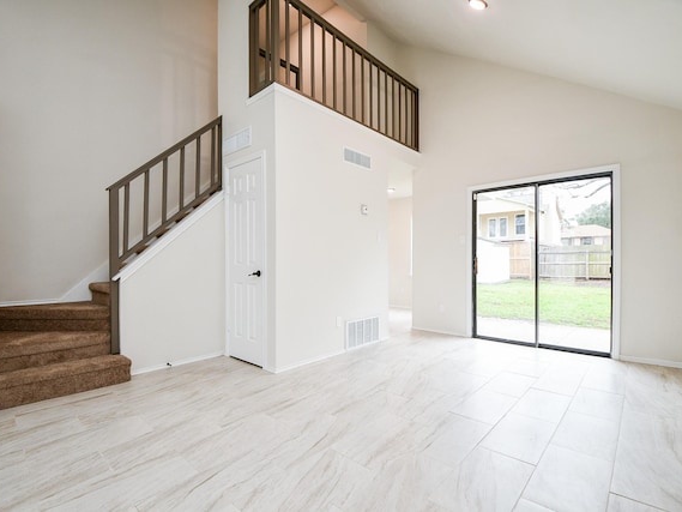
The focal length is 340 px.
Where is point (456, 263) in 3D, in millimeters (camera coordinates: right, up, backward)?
(1725, -109, -5181)

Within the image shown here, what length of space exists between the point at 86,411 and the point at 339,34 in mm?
4755

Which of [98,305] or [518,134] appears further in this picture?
[518,134]

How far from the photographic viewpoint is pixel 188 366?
3583 millimetres

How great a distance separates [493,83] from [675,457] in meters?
4.59

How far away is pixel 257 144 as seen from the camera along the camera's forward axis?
12.0ft

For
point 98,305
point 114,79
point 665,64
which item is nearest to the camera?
point 665,64

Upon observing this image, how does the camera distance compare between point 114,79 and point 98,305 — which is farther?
point 114,79

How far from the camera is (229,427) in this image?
2.33 meters

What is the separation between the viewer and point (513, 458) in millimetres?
2029

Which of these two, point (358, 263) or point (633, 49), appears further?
point (358, 263)

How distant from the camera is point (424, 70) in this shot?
219 inches

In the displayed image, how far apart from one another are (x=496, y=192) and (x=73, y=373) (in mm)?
5360

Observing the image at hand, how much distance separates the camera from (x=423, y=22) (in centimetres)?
444

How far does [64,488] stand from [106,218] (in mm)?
3403

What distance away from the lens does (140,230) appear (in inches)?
176

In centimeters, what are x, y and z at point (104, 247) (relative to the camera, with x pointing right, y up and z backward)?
(-302, 11, -421)

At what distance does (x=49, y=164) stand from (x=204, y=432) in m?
3.63

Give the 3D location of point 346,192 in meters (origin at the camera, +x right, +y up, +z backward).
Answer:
(0.07, 0.80, -4.26)

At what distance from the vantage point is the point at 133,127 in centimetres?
441

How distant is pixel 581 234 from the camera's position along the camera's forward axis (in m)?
4.38

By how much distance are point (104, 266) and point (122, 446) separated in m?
2.91

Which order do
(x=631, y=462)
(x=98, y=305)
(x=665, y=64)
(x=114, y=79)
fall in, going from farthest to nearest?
(x=114, y=79)
(x=98, y=305)
(x=665, y=64)
(x=631, y=462)
